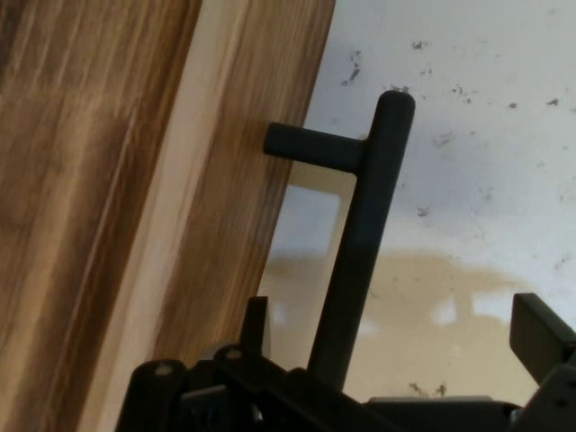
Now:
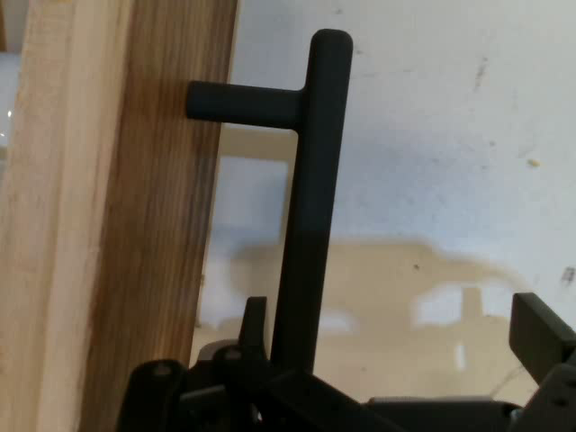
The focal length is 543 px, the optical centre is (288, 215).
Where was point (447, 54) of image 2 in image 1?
out of view
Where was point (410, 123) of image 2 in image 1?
out of view
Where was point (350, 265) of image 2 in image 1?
out of view
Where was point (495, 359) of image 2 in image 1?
out of view
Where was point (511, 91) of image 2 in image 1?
out of view
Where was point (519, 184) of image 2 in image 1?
out of view
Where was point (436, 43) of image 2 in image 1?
out of view
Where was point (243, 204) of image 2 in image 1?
out of view
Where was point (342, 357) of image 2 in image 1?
out of view
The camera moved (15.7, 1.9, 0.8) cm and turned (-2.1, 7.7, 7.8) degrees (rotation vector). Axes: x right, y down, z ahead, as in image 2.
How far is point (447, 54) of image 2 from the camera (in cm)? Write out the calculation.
Same point in image 1: out of view, so can't triangulate
Depth ≈ 25.1 cm
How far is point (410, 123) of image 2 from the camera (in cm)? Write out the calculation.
Same point in image 1: out of view, so can't triangulate
Depth ≈ 25.0 cm
